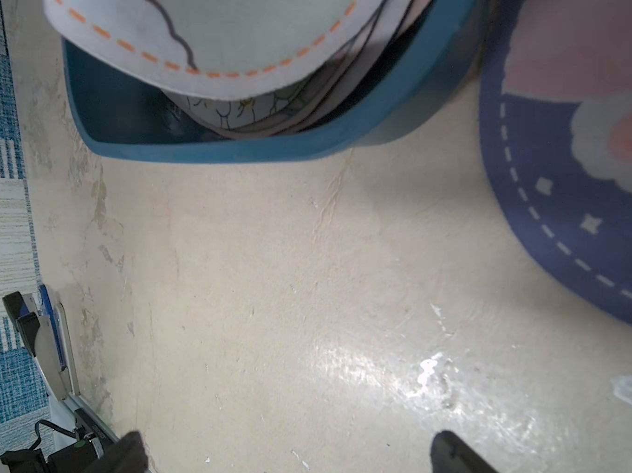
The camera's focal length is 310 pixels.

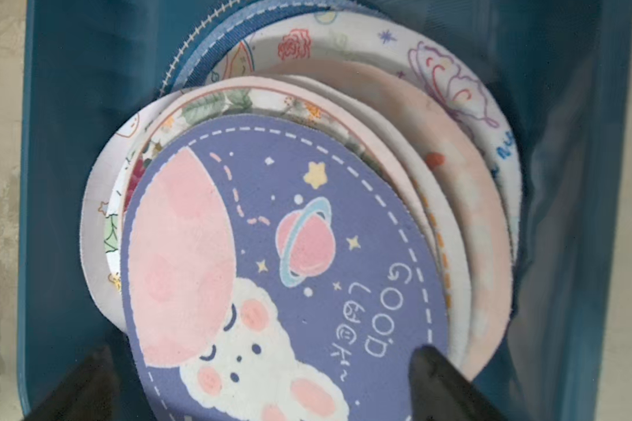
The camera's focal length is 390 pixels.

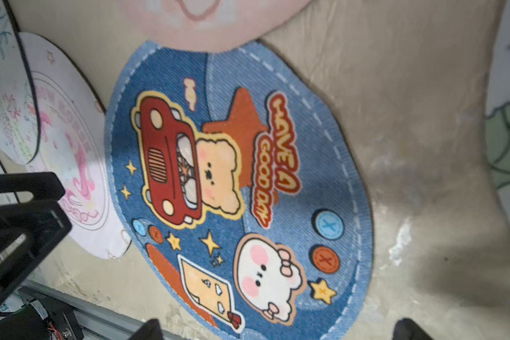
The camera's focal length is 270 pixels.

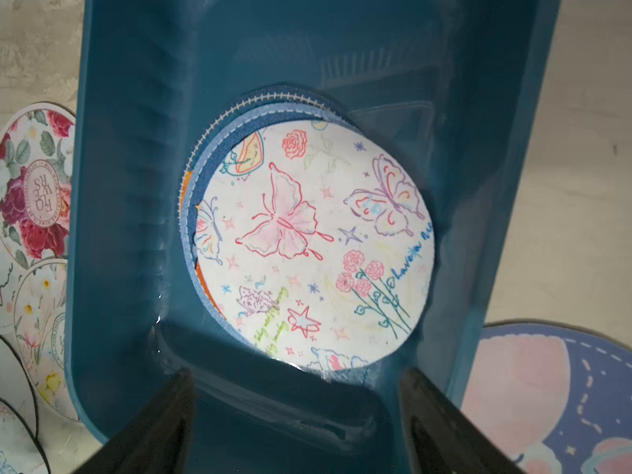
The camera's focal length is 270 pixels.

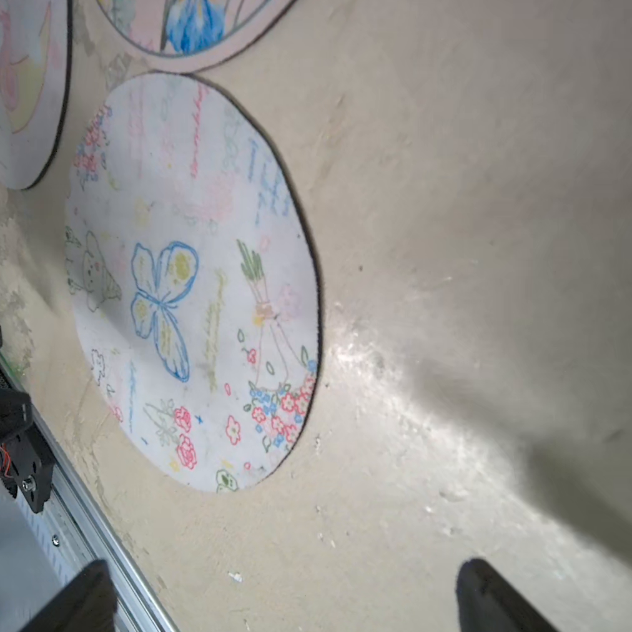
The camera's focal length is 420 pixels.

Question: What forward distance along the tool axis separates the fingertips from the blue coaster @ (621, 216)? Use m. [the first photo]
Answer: 0.044

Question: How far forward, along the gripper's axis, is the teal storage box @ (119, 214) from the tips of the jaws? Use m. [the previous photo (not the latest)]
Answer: 0.130

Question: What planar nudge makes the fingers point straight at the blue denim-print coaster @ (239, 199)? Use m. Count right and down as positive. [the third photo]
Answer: (-0.022, -0.017)

